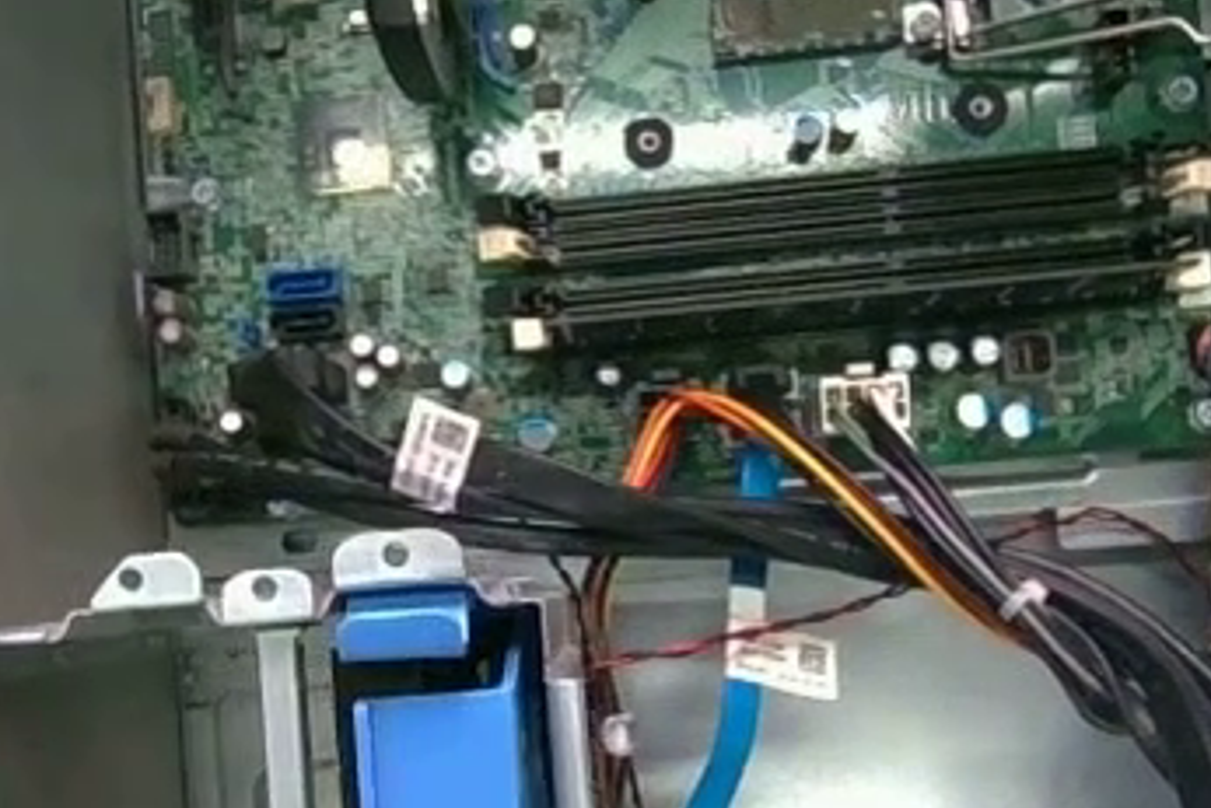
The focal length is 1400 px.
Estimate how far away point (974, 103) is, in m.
0.315
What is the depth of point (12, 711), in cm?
24.1
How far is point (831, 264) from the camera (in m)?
0.311
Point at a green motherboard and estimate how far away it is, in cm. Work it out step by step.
Pixel: (666, 85)
Edges: (141, 87), (1209, 87)
Apparent size = 1209 - 141 = 1068 px
Real size ≈ 24.4 cm
Distance from the camera = focal length × real size / apparent size = 1400 × 24.4 / 1068 = 32.0 cm
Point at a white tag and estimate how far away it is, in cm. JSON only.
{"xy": [439, 435], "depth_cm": 25.3}
